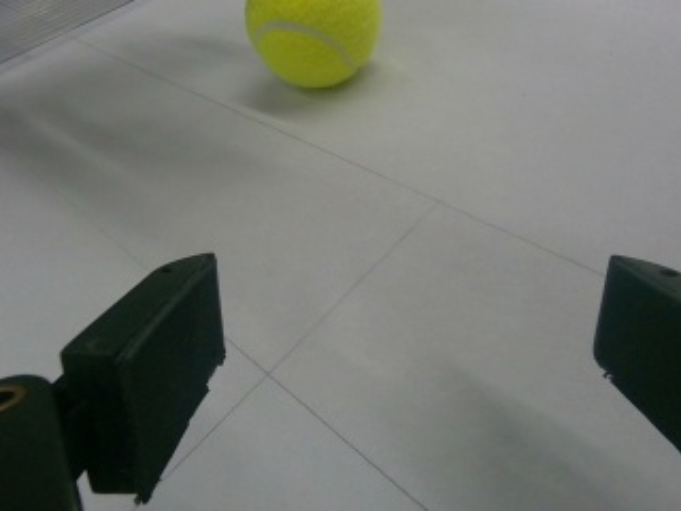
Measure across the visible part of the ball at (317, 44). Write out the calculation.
Actual size: about 6.0 cm
Endpoints: (252, 44), (375, 44)
Apparent size = 375 - 252 = 123 px
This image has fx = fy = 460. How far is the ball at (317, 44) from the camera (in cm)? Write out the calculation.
Distance from the camera = focal length * actual size / apparent size = 460 * 6.0 / 123 = 22.4 cm
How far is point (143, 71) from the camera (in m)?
0.295
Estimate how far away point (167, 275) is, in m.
0.084
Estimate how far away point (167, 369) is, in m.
0.072
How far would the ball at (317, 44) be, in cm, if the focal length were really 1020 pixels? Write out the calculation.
Distance from the camera = focal length * actual size / apparent size = 1020 * 6.0 / 123 = 49.8 cm
